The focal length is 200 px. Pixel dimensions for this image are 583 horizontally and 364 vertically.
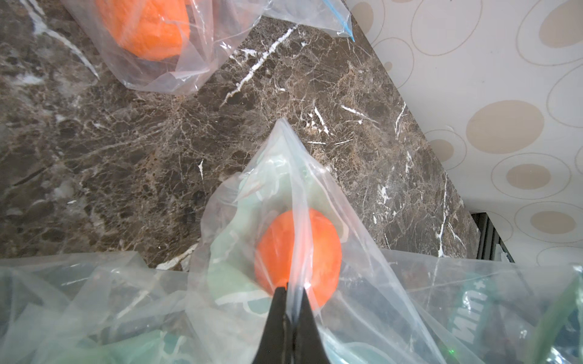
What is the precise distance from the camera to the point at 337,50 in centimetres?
34.3

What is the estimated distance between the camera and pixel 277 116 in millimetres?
250

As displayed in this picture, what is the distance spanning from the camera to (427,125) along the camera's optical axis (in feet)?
1.58

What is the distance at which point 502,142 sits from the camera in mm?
410

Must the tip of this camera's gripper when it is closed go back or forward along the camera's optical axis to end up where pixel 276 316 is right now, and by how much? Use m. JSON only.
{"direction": "back", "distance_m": 0.021}

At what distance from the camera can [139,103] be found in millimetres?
178

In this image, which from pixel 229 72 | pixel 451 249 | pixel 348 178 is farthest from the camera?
pixel 451 249

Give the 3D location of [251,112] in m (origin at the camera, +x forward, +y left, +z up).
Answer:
(0.232, 0.043, 0.073)

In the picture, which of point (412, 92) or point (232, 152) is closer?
point (232, 152)

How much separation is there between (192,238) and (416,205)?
1.153 ft

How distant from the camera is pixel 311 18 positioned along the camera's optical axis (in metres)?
0.32

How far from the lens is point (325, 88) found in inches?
12.02

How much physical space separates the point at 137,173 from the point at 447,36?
53.2 centimetres

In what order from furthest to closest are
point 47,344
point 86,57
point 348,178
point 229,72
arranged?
1. point 348,178
2. point 229,72
3. point 86,57
4. point 47,344

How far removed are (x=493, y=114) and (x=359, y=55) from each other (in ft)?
0.94

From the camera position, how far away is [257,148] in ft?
0.74

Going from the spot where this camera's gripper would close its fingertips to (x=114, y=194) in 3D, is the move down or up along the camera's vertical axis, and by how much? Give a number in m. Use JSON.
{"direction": "up", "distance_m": 0.041}

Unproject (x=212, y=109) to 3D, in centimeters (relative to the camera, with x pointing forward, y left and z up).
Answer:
(21.0, 7.9, 6.9)

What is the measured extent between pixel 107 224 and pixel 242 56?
209 mm

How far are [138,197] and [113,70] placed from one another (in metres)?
0.10

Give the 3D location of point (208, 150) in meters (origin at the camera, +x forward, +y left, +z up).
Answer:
(0.199, 0.079, 0.028)

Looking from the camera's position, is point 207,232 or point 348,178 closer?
point 207,232

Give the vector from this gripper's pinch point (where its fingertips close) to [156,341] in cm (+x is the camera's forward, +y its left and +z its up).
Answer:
(4.7, 9.3, -5.4)

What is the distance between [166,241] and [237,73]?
0.595 feet

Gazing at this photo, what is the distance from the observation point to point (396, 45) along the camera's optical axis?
1.429 ft

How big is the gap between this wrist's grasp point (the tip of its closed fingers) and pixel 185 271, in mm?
113

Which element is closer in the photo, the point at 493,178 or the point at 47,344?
the point at 47,344
